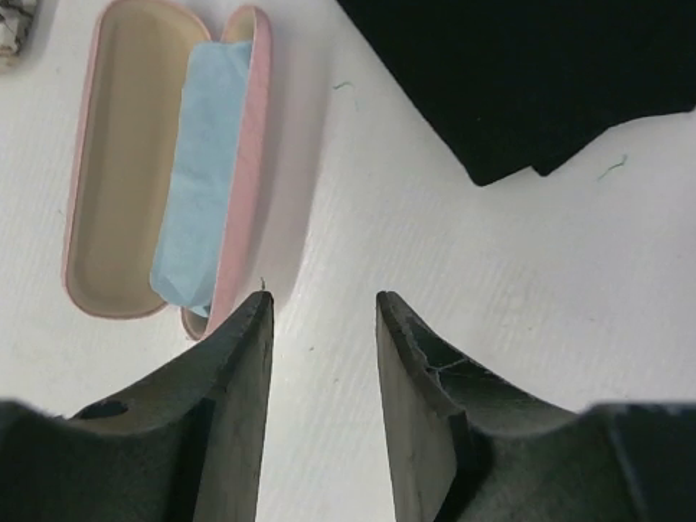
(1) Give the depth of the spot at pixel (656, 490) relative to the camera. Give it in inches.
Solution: 1.3 inches.
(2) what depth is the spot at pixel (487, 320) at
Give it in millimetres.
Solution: 278 millimetres.
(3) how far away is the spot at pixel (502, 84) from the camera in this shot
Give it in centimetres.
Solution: 25.1 centimetres.
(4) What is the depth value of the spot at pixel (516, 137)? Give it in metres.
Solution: 0.251 metres.
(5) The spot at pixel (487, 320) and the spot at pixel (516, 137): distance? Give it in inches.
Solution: 3.5 inches.
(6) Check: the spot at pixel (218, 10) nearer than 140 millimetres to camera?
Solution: No.
